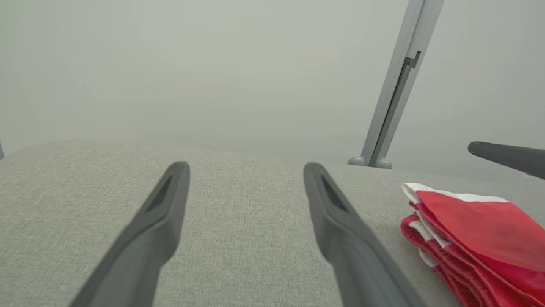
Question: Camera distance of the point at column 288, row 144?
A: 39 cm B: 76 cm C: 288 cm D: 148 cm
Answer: B

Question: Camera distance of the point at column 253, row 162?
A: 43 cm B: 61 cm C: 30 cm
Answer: A

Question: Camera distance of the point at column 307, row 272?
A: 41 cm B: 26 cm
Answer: B

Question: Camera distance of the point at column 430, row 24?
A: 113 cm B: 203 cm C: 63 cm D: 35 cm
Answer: C

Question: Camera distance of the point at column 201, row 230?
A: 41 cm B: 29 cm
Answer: B

